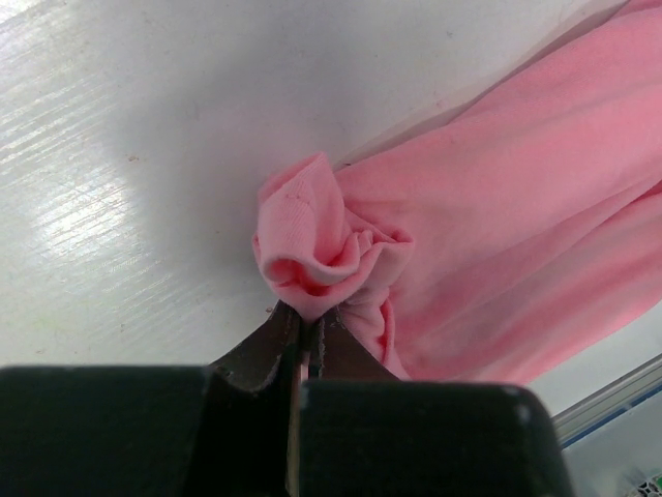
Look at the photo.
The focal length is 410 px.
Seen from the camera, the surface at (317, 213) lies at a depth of 0.123 metres.
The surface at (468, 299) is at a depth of 0.190 metres.
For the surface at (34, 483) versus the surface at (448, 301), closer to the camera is the surface at (34, 483).
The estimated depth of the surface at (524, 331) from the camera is 0.222 metres.
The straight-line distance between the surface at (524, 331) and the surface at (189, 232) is 0.186 metres.
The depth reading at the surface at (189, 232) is 0.127 metres.
